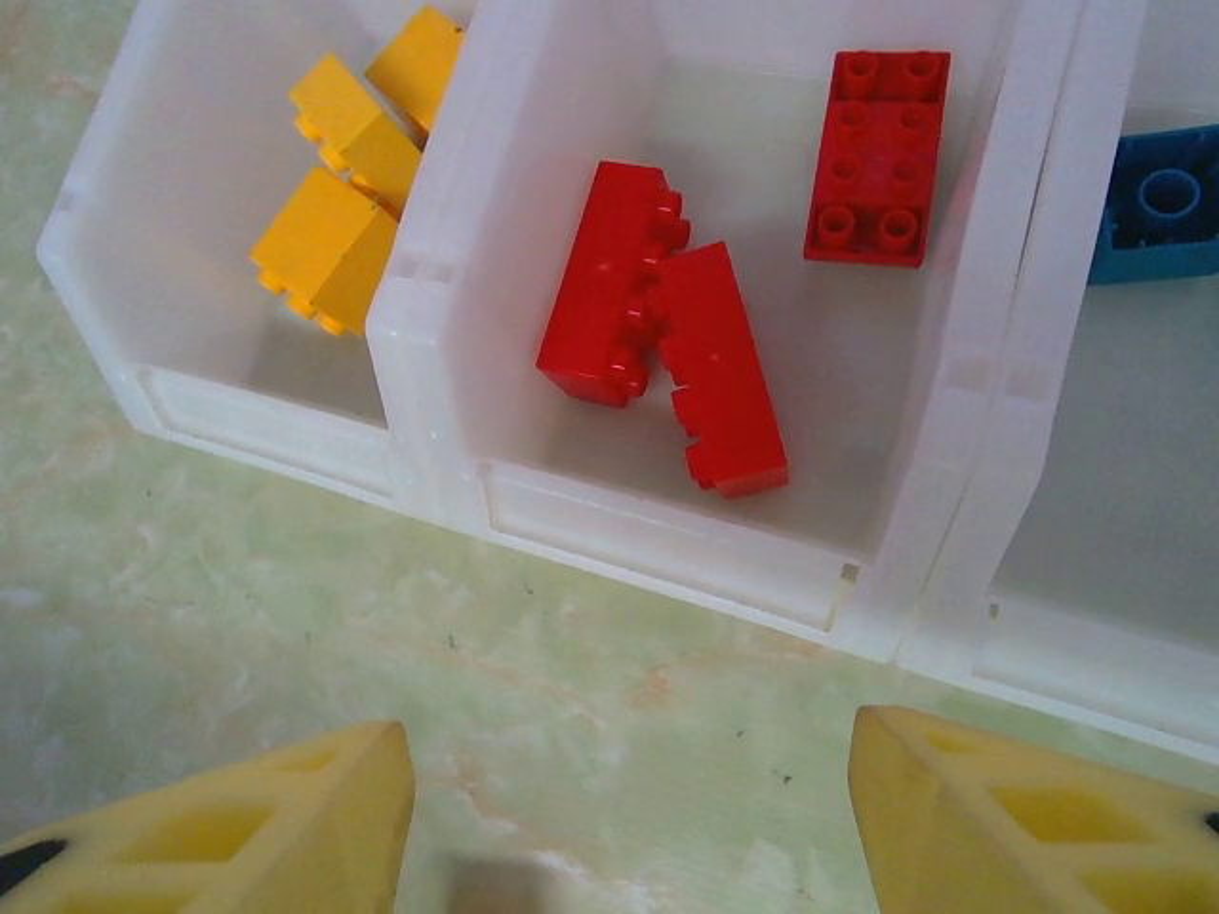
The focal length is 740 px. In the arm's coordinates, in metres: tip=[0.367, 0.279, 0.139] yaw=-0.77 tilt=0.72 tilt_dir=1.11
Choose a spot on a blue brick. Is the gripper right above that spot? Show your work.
Blue brick: at (1153, 229)
Spot straight below the gripper: (743, 689)
Offset right in the image ~ 0.113 m
Offset up in the image ~ 0.111 m
Image right, in the arm's axes = (cos(yaw), sin(yaw)) = (cos(-0.77), sin(-0.77)) = (0.718, -0.696)
Image up, in the arm's axes = (-sin(yaw), cos(yaw)) = (0.696, 0.718)
Move = offset right * image right + offset up * image up = 0.113 * (0.718, -0.696) + 0.111 * (0.696, 0.718) = (0.158, 0.001) m
New position = tip + move = (0.367, 0.279) + (0.158, 0.001) = (0.525, 0.280) m
Distance to move = sqrt(0.158**2 + 0.001**2) = 0.158 m
Lined up (within 0.02 m)? 0.158 >= 0.02, so no
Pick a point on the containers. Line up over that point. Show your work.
Containers: at (431, 288)
Spot straight below the gripper: (743, 689)
Offset right in the image ~ -0.054 m
Offset up in the image ~ 0.093 m
Image right, in the arm's axes = (cos(yaw), sin(yaw)) = (cos(-0.77), sin(-0.77)) = (0.718, -0.696)
Image up, in the arm's axes = (-sin(yaw), cos(yaw)) = (0.696, 0.718)
Move = offset right * image right + offset up * image up = -0.054 * (0.718, -0.696) + 0.093 * (0.696, 0.718) = (0.026, 0.104) m
New position = tip + move = (0.367, 0.279) + (0.026, 0.104) = (0.393, 0.383) m
Distance to move = sqrt(0.026**2 + 0.104**2) = 0.107 m
Lined up before moving (within 0.02 m)? 0.107 >= 0.02, so no
